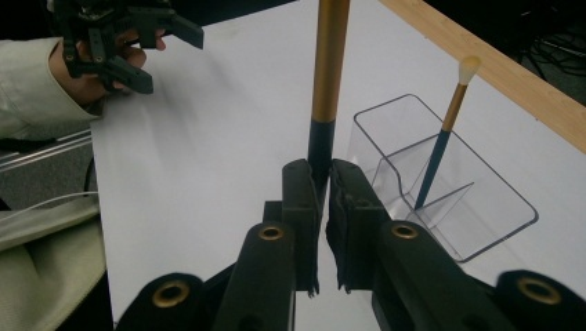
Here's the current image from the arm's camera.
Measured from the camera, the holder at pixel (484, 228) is 9.1 inches away.
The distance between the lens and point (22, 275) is 12.2 inches.
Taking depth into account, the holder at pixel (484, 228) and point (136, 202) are 12.9 inches apart.
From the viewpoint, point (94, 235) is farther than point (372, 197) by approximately 11.2 inches.
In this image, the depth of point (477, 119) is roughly 14.5 inches.
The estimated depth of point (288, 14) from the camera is 20.4 inches.
